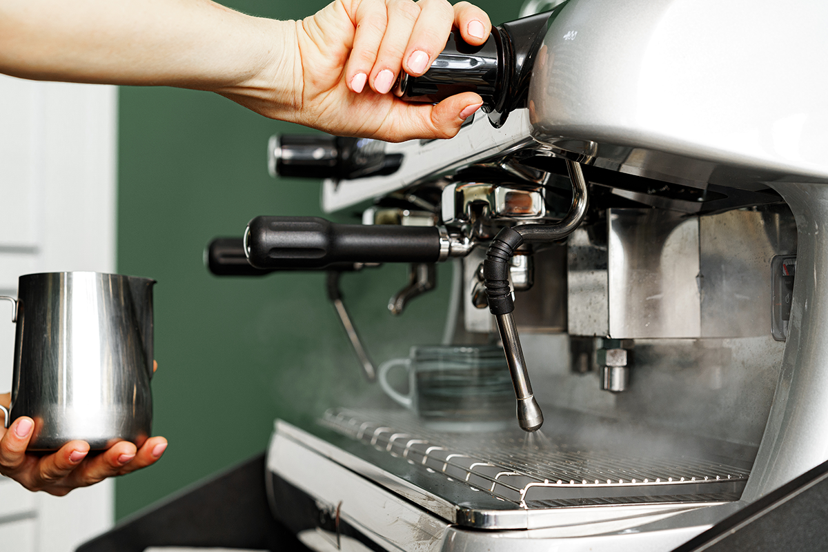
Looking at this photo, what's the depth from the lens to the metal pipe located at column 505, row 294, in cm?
64.7cm
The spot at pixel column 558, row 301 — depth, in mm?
889mm
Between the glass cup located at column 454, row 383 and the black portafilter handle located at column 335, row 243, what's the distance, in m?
0.268m
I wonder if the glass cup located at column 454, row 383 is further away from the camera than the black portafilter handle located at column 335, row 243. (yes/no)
yes
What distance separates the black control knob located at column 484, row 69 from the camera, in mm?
609mm
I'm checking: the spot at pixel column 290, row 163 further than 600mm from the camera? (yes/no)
yes
